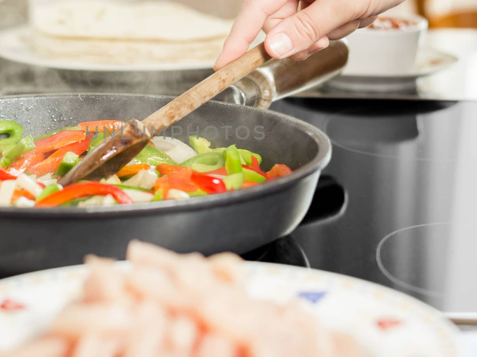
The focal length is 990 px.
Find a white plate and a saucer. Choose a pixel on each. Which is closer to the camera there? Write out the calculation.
White plate: at (268, 280), depth: about 48.6 cm
Saucer: at (396, 80), depth: about 94.7 cm
Comparison: 48.6 < 94.7
Closer to the camera: white plate
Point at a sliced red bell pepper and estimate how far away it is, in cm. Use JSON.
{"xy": [82, 192], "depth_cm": 57.5}
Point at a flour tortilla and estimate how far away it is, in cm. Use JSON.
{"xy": [129, 21], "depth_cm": 107.1}
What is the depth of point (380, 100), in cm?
91.7
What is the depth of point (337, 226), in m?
0.619
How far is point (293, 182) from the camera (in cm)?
53.9
